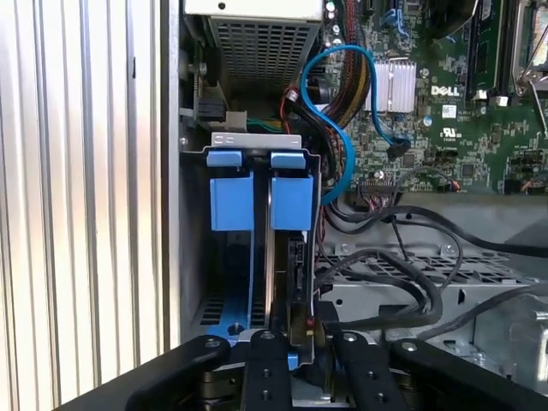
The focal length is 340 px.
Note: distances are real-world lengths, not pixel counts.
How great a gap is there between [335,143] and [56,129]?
25.3 centimetres

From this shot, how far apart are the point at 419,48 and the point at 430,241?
0.18 meters

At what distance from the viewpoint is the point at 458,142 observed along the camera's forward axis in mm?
308

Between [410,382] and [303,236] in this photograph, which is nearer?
[410,382]

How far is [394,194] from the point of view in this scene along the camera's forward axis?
303 millimetres

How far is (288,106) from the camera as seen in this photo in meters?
0.22

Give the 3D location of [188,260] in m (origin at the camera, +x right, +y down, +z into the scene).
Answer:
(-0.050, 0.030, 0.196)

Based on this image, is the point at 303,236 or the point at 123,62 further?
the point at 123,62

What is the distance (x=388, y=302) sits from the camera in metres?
0.24

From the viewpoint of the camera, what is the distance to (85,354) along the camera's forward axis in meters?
0.33

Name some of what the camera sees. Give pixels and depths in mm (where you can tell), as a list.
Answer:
- board (445, 112): 303 mm
- case wall (172, 215): 156 mm
- blue cable (348, 147)
- disk (295, 274): 178 mm

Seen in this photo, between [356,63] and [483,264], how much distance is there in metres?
0.20

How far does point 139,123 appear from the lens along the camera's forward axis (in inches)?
12.34

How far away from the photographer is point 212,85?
0.624 feet

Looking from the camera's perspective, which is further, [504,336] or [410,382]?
[504,336]

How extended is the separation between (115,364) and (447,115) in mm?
398

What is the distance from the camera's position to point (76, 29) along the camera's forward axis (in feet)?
0.98

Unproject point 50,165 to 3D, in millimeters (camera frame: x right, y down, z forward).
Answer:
(-207, -40, 309)
